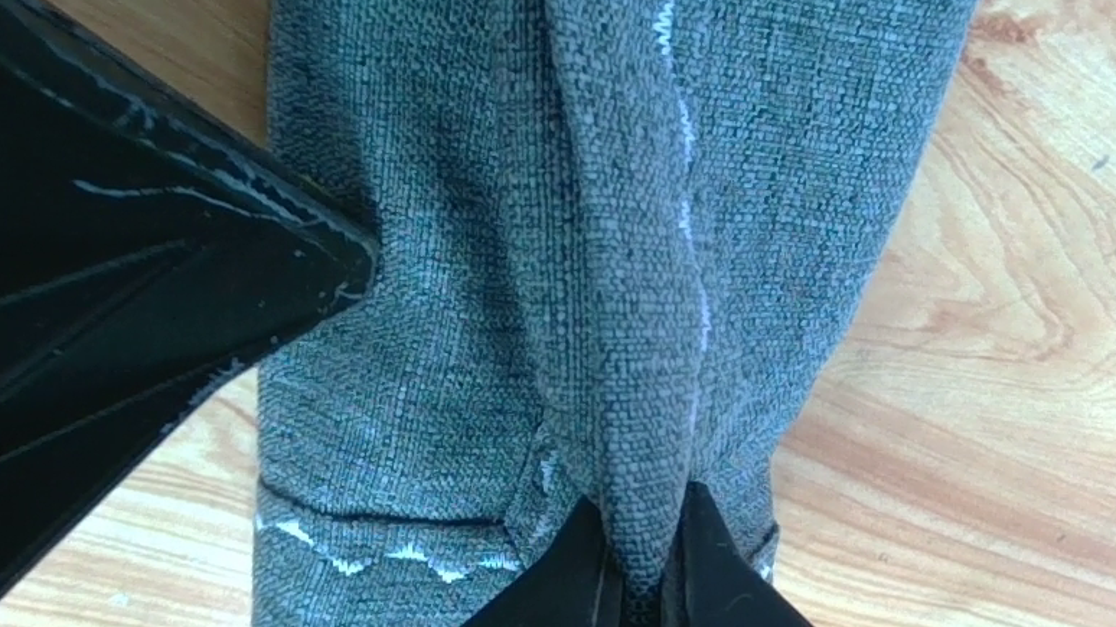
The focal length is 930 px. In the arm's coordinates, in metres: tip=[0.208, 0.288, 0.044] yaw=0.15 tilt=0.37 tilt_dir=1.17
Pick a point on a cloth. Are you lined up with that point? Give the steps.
Cloth: at (612, 72)
Spot straight below the gripper: (605, 398)
Error right in the picture ≈ -0.002 m
Error up in the picture ≈ 0.066 m
Picture right, in the arm's axes = (cos(yaw), sin(yaw)) = (cos(0.15), sin(0.15)) = (0.989, 0.149)
Picture up, in the arm's axes = (-sin(yaw), cos(yaw)) = (-0.149, 0.989)
Move = error right × picture right + error up × picture up = -0.002 × (0.989, 0.149) + 0.066 × (-0.149, 0.989) = (-0.012, 0.065) m
Goal = tip + move = (0.208, 0.288) + (-0.012, 0.065) = (0.196, 0.353) m
Length of the move = √((-0.012)² + 0.065²) = 0.066 m
Lined up (within 0.02 m)? 0.066 ≥ 0.02, so no
